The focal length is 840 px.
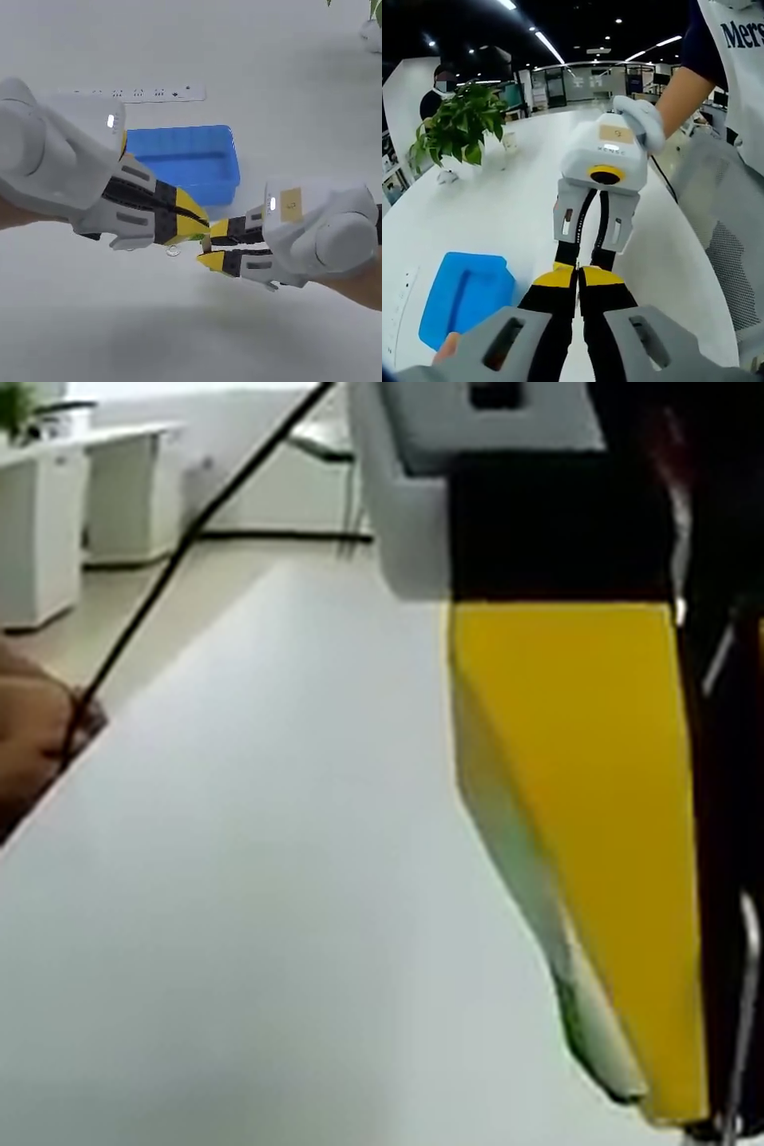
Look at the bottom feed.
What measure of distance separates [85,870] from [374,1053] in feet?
0.47

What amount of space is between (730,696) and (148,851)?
268mm

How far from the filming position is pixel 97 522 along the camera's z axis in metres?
3.92

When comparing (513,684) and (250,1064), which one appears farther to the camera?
(250,1064)

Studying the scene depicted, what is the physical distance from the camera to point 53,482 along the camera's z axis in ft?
10.04

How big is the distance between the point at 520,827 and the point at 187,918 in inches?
8.74

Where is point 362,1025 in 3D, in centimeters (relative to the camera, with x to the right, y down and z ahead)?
(-0.7, 7.1, 22.7)

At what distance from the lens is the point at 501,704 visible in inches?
2.82

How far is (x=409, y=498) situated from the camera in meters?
0.09

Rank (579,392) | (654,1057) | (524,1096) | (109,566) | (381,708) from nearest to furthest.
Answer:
(654,1057), (579,392), (524,1096), (381,708), (109,566)

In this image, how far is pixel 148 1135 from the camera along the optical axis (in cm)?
19.1

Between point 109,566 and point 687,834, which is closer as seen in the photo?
point 687,834

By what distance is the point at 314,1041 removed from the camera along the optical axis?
0.727ft

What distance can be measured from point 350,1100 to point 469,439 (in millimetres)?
167

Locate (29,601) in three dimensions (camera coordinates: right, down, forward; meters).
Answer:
(-1.459, -0.701, 3.153)

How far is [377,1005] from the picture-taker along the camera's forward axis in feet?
0.77

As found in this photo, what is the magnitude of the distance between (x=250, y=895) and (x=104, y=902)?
0.175 ft

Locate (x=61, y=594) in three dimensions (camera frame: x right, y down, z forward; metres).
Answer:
(-1.393, -0.757, 3.339)

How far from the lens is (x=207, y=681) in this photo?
18.70 inches

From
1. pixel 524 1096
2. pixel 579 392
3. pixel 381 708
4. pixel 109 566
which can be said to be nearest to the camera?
pixel 579 392

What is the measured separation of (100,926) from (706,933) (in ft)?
0.79

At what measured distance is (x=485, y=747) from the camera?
7.3cm

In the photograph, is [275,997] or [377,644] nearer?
[275,997]
